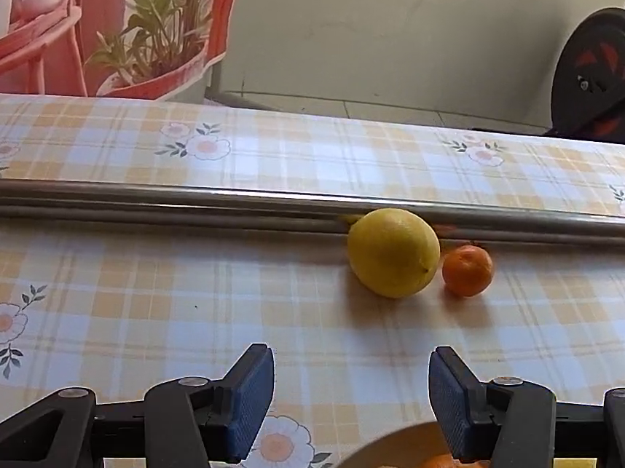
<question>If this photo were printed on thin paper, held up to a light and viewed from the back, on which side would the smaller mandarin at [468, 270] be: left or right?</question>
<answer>left</answer>
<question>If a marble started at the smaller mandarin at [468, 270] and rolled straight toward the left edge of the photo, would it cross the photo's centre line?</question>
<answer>yes</answer>
